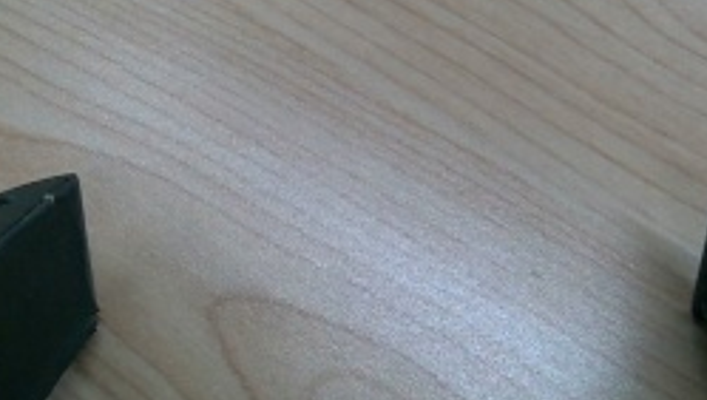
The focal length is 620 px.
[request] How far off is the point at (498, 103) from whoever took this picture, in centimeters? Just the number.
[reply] 11.3
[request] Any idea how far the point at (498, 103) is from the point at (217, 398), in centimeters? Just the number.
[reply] 6.9
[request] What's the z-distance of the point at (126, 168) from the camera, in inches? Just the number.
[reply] 4.2
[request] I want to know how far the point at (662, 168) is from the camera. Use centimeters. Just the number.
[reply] 10.8
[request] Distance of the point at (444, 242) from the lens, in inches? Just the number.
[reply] 4.0
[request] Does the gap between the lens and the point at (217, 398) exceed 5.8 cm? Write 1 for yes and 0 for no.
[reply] 1
